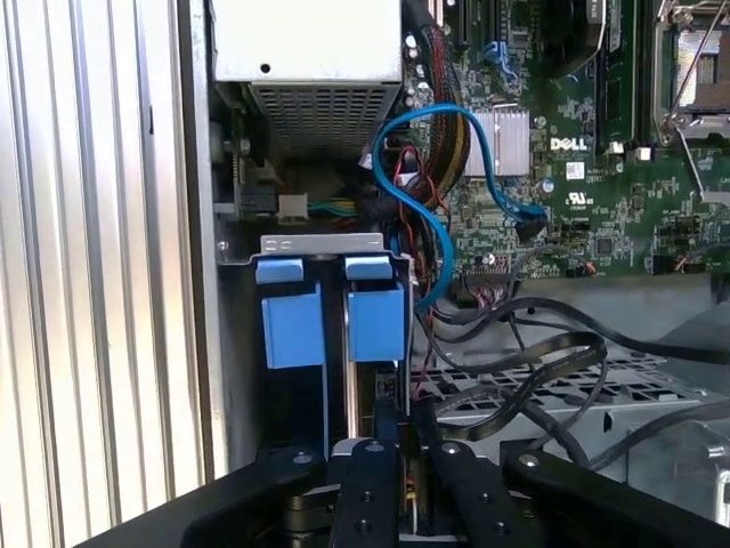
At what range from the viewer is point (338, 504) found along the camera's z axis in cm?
8.1

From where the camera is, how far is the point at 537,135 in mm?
305

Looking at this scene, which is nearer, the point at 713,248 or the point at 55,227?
the point at 55,227

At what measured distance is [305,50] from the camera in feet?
0.483

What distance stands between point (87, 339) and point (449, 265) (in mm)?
253

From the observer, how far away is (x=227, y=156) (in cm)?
17.2

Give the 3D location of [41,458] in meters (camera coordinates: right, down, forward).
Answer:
(-0.220, 0.121, 0.304)

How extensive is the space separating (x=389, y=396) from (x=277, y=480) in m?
0.089

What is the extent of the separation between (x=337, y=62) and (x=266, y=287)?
0.263ft

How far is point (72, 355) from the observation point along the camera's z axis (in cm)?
30.2

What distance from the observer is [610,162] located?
0.310 meters

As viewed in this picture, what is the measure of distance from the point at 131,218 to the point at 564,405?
0.961 feet

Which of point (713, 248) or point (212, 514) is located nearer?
point (212, 514)

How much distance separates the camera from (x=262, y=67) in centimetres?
14.6

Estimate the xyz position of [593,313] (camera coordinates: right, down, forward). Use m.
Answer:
(0.170, 0.025, 0.333)

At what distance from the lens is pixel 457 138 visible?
0.236 meters

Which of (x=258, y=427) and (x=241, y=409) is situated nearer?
(x=241, y=409)

